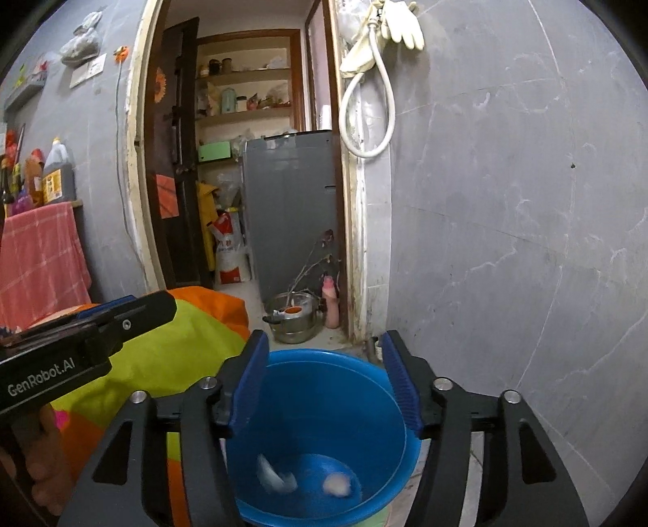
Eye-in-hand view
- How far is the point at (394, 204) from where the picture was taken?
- About 78.0 cm
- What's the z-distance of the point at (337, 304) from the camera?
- About 106.7 cm
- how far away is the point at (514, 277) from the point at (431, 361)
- About 40.8 cm
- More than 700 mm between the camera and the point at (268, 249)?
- Yes
